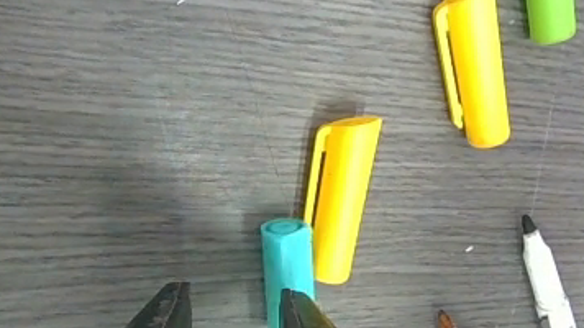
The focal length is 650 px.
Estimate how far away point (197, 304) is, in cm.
16.1
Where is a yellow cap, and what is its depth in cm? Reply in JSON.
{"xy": [465, 18], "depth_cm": 15.3}
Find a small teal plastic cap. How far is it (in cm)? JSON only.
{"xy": [286, 235], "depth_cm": 15.3}
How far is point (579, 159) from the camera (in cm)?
19.5
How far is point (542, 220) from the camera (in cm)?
19.7
